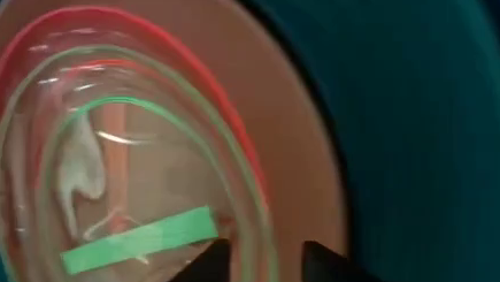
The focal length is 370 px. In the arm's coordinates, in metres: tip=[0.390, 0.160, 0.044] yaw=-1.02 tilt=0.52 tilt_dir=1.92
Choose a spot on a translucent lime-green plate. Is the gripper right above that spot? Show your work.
Translucent lime-green plate: at (133, 235)
Spot straight below the gripper: (309, 231)
Offset right in the image: about -0.075 m
Offset up in the image: about -0.010 m
Image right, in the arm's axes = (cos(yaw), sin(yaw)) = (cos(-1.02), sin(-1.02)) = (0.523, -0.852)
Image up, in the arm's axes = (-sin(yaw), cos(yaw)) = (0.852, 0.523)
Move = offset right * image right + offset up * image up = -0.075 * (0.523, -0.852) + (-0.010) * (0.852, 0.523) = (-0.048, 0.059) m
Target = tip + move = (0.390, 0.160) + (-0.048, 0.059) = (0.342, 0.219) m
Distance to move = sqrt((-0.048)^2 + 0.059^2) = 0.076 m
Lined up (within 0.02 m)? 0.076 >= 0.02, so no
